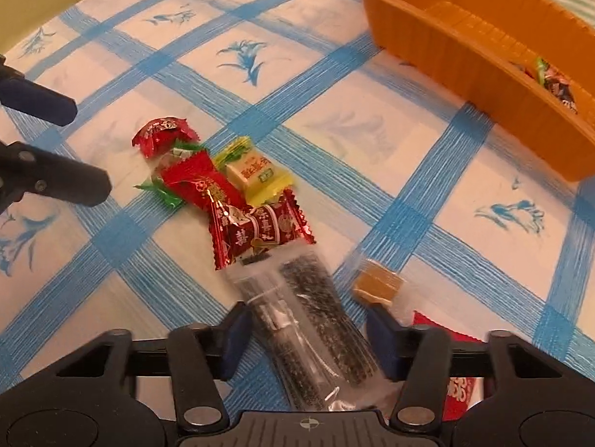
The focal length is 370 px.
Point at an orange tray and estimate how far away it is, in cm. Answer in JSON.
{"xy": [446, 12], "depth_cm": 33.9}
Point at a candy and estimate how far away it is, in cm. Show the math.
Pixel: (262, 180)
Endpoints: (235, 185), (267, 158)
Apparent size = sqrt((267 - 235)^2 + (185 - 158)^2) = 42 px
Real size: about 2.4 cm
Distance = focal length * real size / apparent size = 370 * 2.4 / 42 = 21.1 cm
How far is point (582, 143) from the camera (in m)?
0.196
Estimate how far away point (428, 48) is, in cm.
24.7
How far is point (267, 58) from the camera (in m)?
0.276
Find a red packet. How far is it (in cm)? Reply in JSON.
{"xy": [459, 386], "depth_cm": 13.6}
